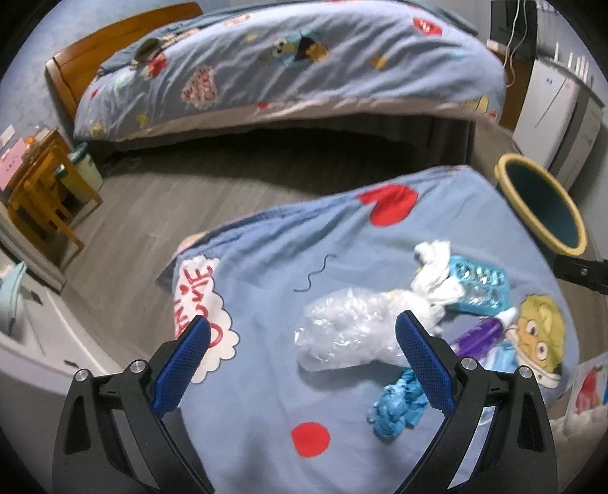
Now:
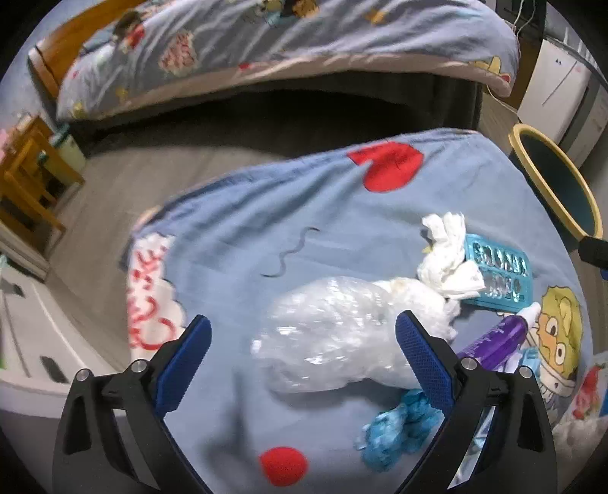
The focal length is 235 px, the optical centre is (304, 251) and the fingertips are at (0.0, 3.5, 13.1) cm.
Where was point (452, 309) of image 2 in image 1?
[436, 311]
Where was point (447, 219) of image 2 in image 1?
[435, 246]
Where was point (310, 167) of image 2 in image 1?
[328, 206]
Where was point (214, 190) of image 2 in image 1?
[252, 223]
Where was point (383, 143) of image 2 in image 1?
[385, 185]
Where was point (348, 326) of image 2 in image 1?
[361, 320]
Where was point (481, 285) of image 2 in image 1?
[461, 294]
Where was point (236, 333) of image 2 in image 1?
[275, 333]
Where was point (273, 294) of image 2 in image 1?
[302, 304]
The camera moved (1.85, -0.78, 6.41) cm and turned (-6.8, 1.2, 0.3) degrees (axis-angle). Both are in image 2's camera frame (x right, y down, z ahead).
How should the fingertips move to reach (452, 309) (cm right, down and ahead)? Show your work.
Match in image 1: (436, 311)
Lens distortion: significant, but it mostly cancels in the depth
Corrected for the turn = (436, 311) rotated by (6.8, -1.2, -0.3) degrees = (427, 281)
Shift in y = 281 − 309 = -28 px
Pixels from centre = 281 − 251 = 30 px
Depth = (focal length × move down − pixels from centre × move ahead) / shift = (235 × (-0.78) − 30 × 6.41) / (-28) = (-183.3 − 192.3) / (-28) = -375.6 / (-28) = 13.4 cm
Right of the camera ≈ 10.1 cm
Down from the camera ≈ 4.0 cm
From the fingertips = (right, down, depth) − fingertips = (10.1, 4.0, 13.4) − (0.0, 3.5, 13.1) = (10.1, 0.5, 0.3) cm
Would the fingertips close on that exact spot? no
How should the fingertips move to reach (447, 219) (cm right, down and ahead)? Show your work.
Match in image 1: (435, 246)
Lens distortion: too large to triangulate
Depth by eye ≈ 18.7 cm
Right of the camera ≈ 13.3 cm
Down from the camera ≈ -2.9 cm
From the fingertips = (right, down, depth) − fingertips = (13.3, -2.9, 18.7) − (0.0, 3.5, 13.1) = (13.3, -6.4, 5.6) cm
Would the fingertips close on that exact spot? no
